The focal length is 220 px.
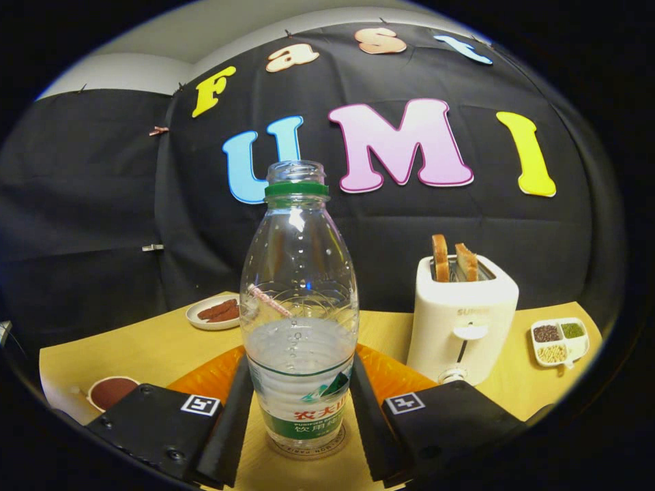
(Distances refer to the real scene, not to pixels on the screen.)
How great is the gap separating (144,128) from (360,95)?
1.125m

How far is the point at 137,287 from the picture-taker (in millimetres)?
748

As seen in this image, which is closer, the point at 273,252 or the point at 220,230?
the point at 273,252

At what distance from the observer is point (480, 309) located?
163 mm

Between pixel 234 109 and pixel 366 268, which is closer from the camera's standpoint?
pixel 366 268

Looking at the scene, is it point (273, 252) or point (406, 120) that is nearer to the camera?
point (273, 252)

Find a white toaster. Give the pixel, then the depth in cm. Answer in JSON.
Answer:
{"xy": [464, 320], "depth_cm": 16.8}

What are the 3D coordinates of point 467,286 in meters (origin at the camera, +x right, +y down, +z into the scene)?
(0.143, 0.045, 0.192)

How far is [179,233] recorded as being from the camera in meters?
0.862

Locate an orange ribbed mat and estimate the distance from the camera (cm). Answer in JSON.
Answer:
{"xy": [215, 374], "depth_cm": 8.8}

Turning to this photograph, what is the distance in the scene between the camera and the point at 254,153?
64.4 cm

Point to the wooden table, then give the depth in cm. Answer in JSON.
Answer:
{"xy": [147, 345], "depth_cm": 33.5}

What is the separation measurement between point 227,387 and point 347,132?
0.619 metres

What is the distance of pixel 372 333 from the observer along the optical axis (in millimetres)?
368

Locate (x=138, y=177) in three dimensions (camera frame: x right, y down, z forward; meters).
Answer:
(-0.913, -0.407, 0.762)

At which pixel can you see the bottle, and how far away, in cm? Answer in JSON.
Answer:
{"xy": [298, 307], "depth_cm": 9.1}

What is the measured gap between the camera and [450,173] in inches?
17.63

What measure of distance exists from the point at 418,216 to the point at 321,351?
47.8 centimetres

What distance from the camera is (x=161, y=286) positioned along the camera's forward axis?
87.0cm

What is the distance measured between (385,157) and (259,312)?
525mm

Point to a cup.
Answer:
(111,391)

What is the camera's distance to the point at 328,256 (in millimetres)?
99
